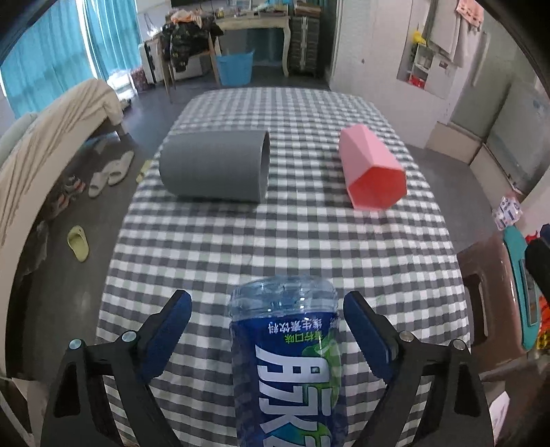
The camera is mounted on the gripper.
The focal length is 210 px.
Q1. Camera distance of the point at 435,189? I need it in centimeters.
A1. Roughly 91.5 centimeters from the viewpoint.

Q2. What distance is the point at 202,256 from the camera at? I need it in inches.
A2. Somewhere near 7.3 inches.

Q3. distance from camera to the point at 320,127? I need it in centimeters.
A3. Somewhere near 28.6 centimeters.

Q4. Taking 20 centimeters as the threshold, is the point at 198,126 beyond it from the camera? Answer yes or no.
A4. yes

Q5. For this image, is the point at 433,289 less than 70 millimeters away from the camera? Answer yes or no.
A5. no

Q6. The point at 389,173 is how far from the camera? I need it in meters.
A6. Somewhere near 0.163 meters.

